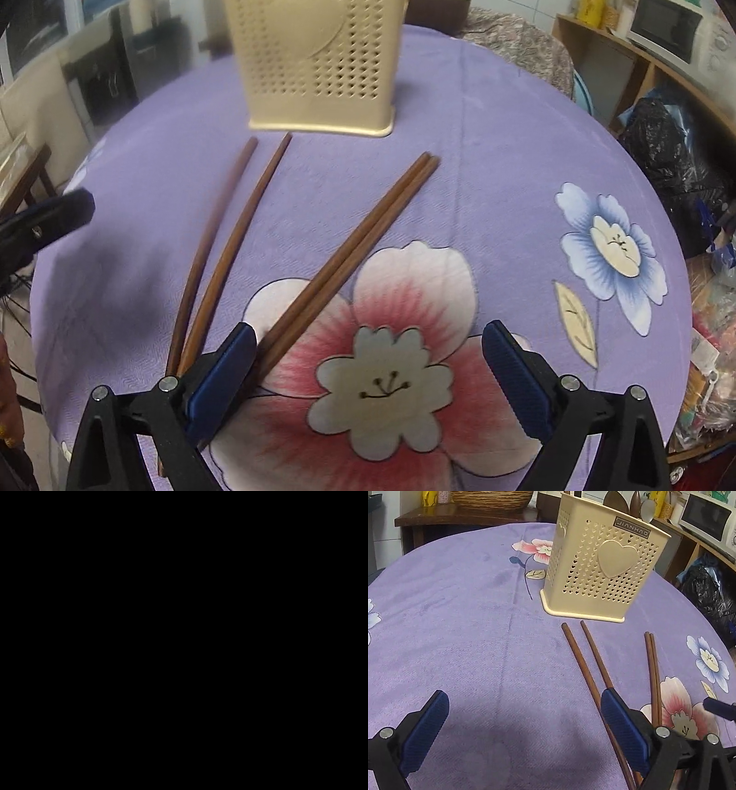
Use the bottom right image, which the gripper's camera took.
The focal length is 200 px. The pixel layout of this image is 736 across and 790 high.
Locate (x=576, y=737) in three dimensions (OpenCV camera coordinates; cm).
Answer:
(2.3, 8.3, 16.1)

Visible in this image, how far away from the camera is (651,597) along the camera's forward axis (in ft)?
1.377

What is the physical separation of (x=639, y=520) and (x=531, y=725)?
0.237m

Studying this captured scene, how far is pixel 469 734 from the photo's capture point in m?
0.136

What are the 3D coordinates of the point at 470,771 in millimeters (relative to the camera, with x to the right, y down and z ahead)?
(-55, 97, 116)

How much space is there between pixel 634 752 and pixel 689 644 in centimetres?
35.1

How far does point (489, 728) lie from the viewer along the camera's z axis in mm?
145

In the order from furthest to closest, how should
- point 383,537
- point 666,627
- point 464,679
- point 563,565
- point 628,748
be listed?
point 383,537 → point 666,627 → point 563,565 → point 464,679 → point 628,748

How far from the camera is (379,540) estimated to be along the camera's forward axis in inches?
23.32

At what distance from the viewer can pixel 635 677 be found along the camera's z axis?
0.230m

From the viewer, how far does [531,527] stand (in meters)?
0.512

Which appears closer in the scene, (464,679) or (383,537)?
(464,679)

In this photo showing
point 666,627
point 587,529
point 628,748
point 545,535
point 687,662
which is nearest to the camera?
point 628,748

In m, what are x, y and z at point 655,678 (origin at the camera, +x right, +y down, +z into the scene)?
(0.135, 0.049, 0.234)

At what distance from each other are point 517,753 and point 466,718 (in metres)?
0.049

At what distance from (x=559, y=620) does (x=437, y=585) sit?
184 mm

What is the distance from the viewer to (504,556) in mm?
365

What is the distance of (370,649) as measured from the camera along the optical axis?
14.8 centimetres

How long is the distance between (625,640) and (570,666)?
4.33 inches

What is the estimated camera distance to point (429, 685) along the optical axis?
0.151 meters

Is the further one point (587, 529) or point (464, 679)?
point (587, 529)

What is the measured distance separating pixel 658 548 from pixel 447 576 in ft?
1.011

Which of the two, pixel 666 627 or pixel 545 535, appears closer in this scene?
pixel 666 627
